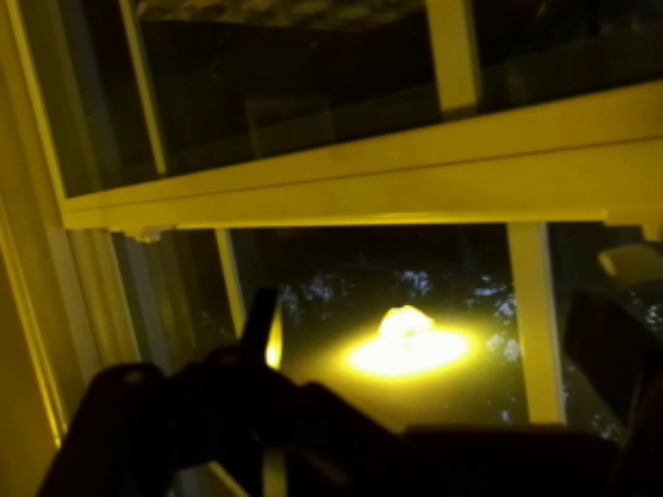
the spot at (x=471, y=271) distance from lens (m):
0.263
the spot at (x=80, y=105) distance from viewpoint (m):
0.551
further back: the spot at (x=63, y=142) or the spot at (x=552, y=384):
spot at (x=63, y=142)
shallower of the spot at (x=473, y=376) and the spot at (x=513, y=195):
spot at (x=513, y=195)
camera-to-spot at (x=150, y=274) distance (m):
0.637
